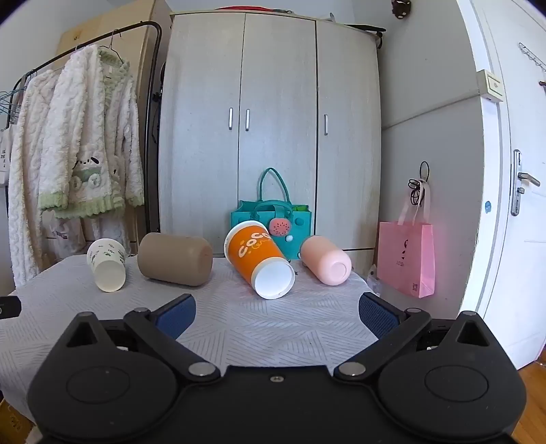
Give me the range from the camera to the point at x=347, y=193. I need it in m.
About 1.156 m
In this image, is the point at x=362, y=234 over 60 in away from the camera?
No
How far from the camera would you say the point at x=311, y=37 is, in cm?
About 94.0 cm
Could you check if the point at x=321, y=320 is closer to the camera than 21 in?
Yes
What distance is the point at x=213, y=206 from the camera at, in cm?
About 106.0 cm
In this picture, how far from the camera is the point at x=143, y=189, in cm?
About 96.5 cm
